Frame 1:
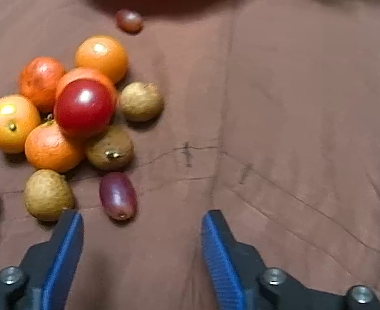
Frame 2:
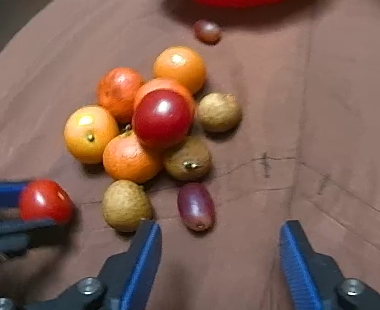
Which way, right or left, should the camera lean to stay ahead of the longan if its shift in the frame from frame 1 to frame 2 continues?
Right
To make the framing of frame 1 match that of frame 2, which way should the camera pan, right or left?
Left
